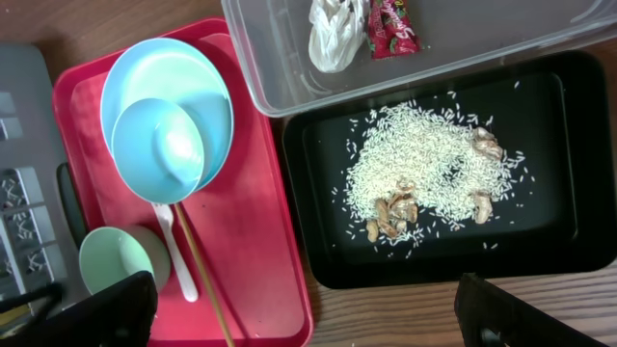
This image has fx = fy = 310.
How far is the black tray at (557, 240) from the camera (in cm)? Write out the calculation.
Actual size ≈ 19.4 cm
Edge pixels: (442, 82), (458, 278)
Size in pixels = √((458 − 442)² + (278 − 82)²) = 197 px
Distance = focal length × actual size / size in pixels = 310 × 19.4 / 197 = 30.5 cm
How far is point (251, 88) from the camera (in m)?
0.243
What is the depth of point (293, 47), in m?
0.333
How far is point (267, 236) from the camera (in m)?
0.379
